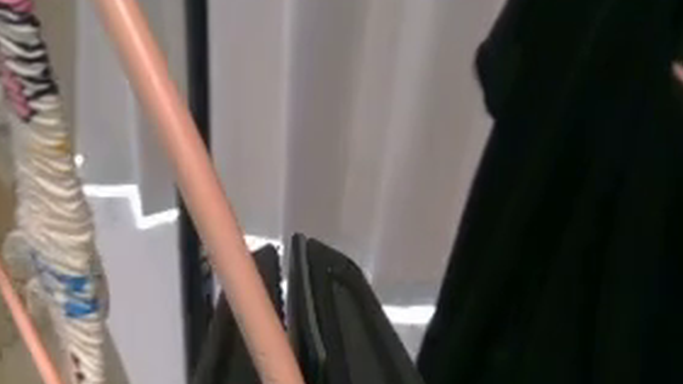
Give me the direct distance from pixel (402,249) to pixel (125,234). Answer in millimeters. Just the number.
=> 621
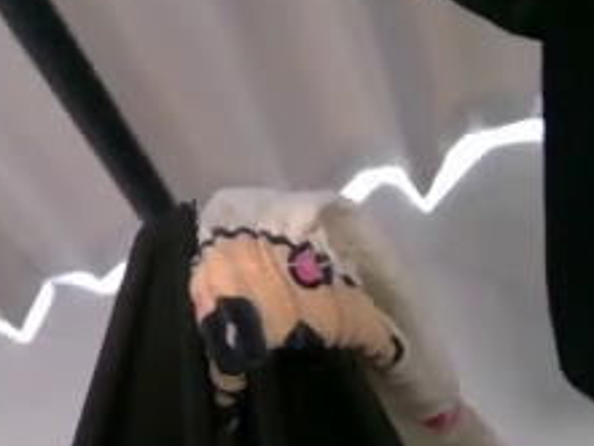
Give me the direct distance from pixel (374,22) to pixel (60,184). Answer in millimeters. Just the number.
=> 538
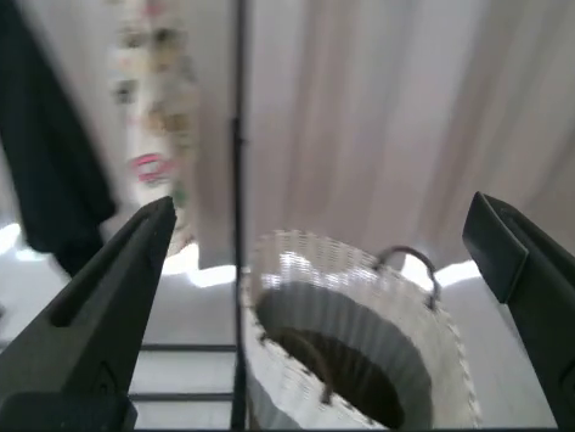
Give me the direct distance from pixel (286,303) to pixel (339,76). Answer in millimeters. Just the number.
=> 634
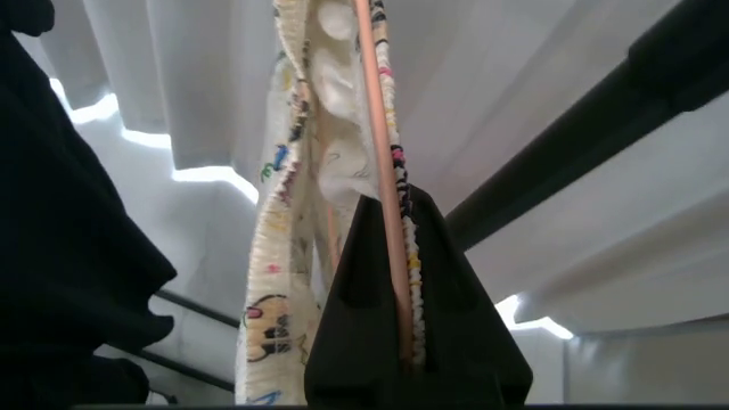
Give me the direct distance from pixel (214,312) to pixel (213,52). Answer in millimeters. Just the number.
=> 674
